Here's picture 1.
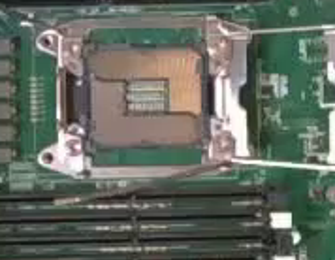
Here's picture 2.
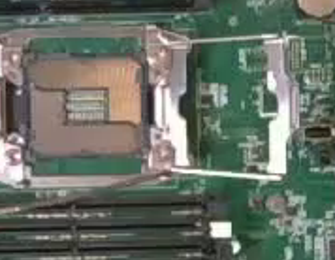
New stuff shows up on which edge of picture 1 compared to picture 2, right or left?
left

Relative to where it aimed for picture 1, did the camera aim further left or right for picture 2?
right

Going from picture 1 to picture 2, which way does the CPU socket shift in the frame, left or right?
left

